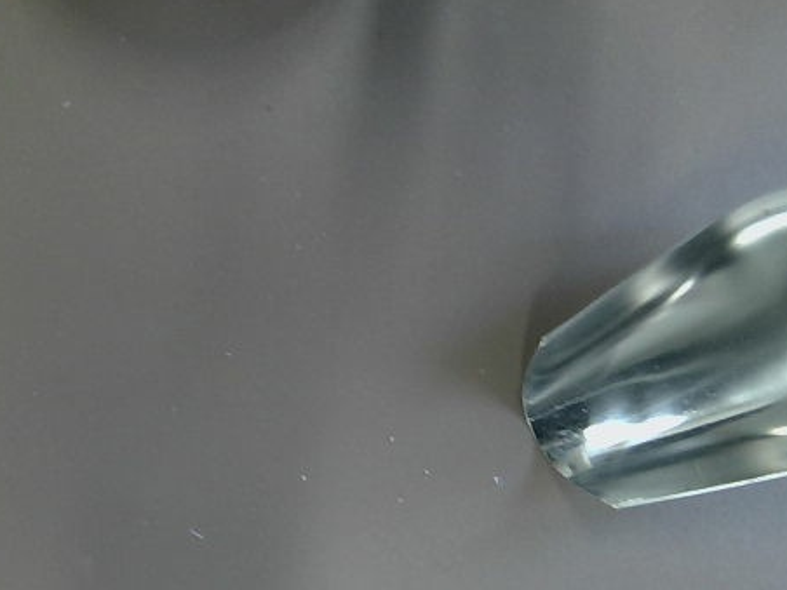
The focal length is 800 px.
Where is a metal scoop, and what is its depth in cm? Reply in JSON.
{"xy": [756, 355], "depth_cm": 28.8}
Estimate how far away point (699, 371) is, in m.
0.29
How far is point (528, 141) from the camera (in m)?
0.31
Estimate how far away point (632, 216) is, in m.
0.31
